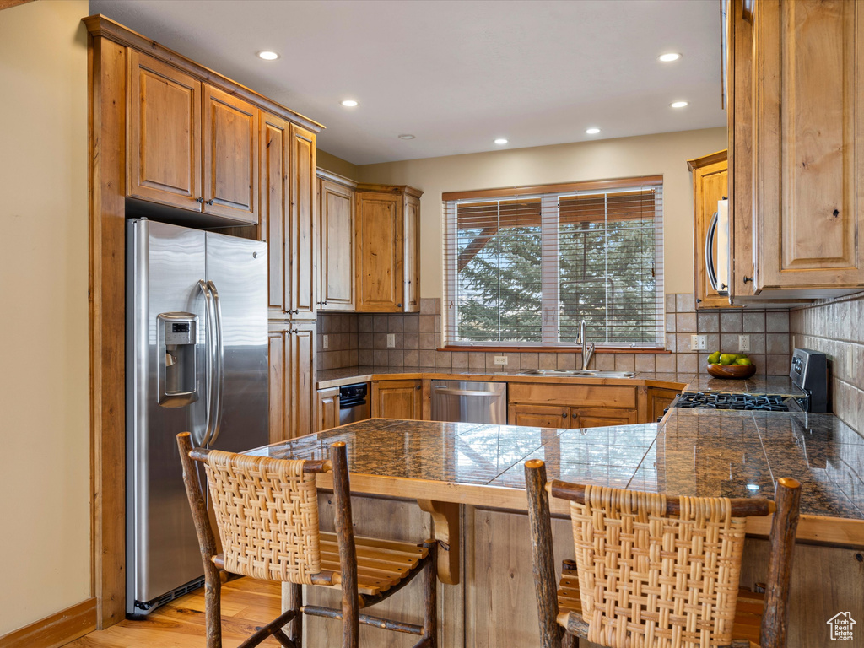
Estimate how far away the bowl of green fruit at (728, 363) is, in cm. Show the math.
Edges: (707, 364), (755, 370)
True span: about 30.5 cm
Span in the image = sqrt((755 - 707)^2 + (370 - 364)^2) = 48 px
Focal length: about 640 px
Distance from the camera = focal length * true span / span in the image = 640 * 30.5 / 48 = 406.7 cm
